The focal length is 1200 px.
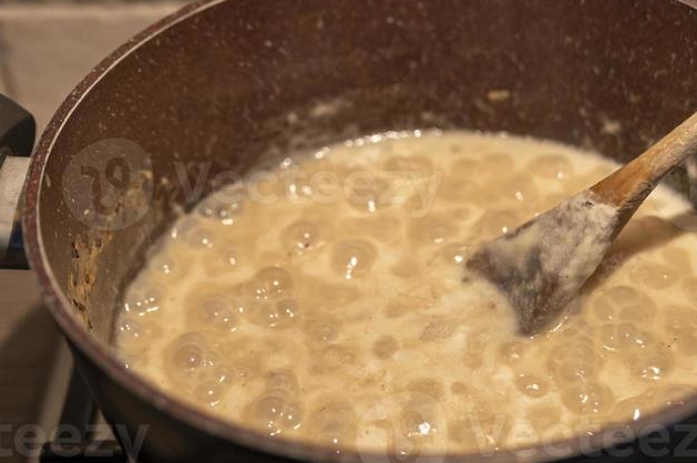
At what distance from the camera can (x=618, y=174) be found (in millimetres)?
736

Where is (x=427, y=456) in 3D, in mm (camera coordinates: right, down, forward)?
(32, 91, 483)

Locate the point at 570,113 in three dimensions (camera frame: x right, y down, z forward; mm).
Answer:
(168, -89, 894)

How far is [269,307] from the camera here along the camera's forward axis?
2.70ft

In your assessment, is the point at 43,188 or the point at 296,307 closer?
the point at 43,188

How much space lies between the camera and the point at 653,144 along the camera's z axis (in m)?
0.82

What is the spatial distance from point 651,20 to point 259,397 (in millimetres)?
352

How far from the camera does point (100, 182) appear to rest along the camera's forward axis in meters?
0.77

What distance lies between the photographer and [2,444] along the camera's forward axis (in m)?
0.86

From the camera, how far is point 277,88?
875 mm

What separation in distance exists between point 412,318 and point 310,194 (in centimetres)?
16

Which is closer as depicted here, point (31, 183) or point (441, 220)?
point (31, 183)

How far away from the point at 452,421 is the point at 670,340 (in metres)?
0.16

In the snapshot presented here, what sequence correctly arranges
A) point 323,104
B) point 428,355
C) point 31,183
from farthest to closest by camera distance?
point 323,104 → point 428,355 → point 31,183

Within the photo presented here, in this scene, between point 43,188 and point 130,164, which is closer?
point 43,188

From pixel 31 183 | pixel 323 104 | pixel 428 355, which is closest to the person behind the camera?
pixel 31 183

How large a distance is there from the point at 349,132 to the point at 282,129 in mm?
54

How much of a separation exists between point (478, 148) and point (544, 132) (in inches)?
2.1

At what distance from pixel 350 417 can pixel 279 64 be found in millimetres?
268

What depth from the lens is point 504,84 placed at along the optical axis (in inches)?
35.0

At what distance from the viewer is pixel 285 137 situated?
36.0 inches

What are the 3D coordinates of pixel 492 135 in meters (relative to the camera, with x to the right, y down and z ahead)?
(0.11, -0.07, 0.93)

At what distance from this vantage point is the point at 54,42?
957 mm
